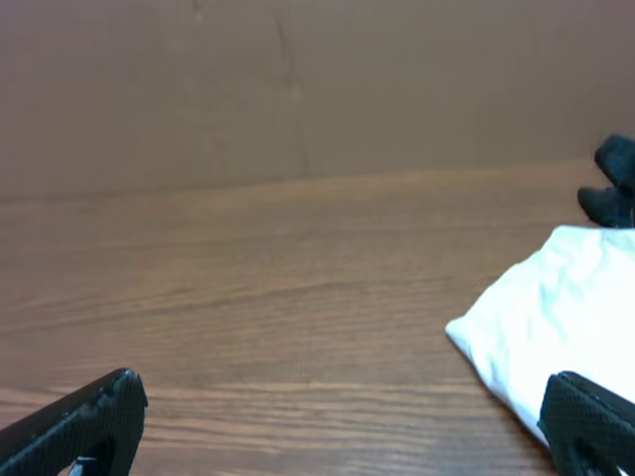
Q: Of the point at column 36, row 314 and the point at column 257, row 389, which is a longer way from the camera?
A) the point at column 36, row 314
B) the point at column 257, row 389
A: A
Q: If you measured straight from the point at column 257, row 389 to the point at column 347, row 218 with a ruler, what would you get?
A) 11.8 cm
B) 2.5 cm
C) 5.5 cm
D) 25.4 cm
A: D
Q: Camera-to-point at column 478, row 450 range?
A) 41.2 cm
B) 25.5 cm
C) 15.7 cm
A: B
Q: The point at column 498, row 232 to the point at column 36, row 314, how far?
A) 91.8 cm
B) 48.4 cm
A: B
Q: Which one's nearer, the point at column 482, row 126 or the point at column 498, row 232?
A) the point at column 498, row 232
B) the point at column 482, row 126
A: A
Q: Estimate how far from the lens the point at column 347, row 218 is.
A) 6.9 cm
B) 52.1 cm
C) 26.6 cm
D) 13.6 cm
A: B
